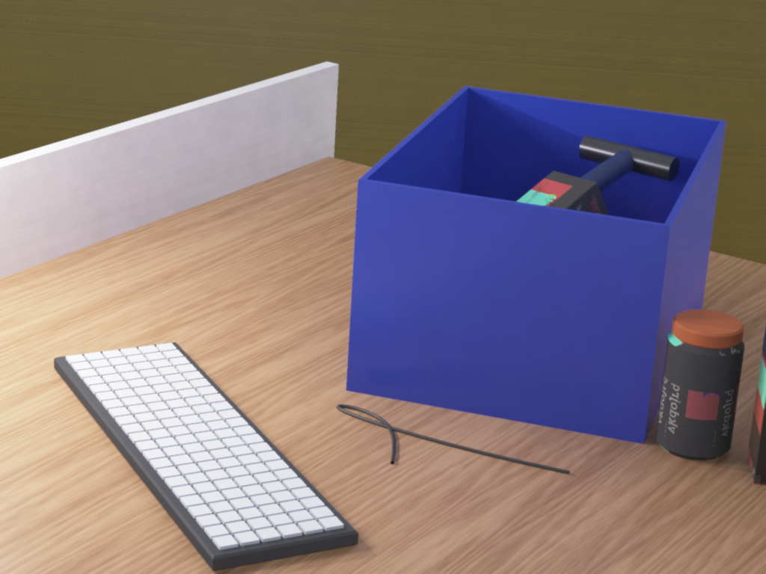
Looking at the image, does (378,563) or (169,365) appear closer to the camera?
(378,563)

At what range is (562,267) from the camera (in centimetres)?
175.3

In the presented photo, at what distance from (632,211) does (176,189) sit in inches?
22.83

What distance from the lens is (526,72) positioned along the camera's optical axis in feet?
13.91

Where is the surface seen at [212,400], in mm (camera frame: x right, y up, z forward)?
(-163, -108, 1781)

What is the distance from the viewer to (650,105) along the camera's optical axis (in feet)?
13.96

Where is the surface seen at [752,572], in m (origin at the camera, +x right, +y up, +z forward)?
(0.308, -0.238, 1.563)

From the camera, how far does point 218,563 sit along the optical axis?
1.51 m

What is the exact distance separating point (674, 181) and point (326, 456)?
60.4 cm

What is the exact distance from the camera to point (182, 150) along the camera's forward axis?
232.4 centimetres

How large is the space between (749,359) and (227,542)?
28.36 inches

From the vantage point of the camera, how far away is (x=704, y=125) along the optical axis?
207.1 centimetres

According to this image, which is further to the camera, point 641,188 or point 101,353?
point 641,188

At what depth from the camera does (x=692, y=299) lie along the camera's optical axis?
201.7cm

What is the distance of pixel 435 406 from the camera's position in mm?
1838

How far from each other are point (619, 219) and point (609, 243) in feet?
0.08

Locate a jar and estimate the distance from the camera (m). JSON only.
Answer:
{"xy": [700, 384], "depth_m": 1.726}

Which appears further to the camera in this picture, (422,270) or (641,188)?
(641,188)
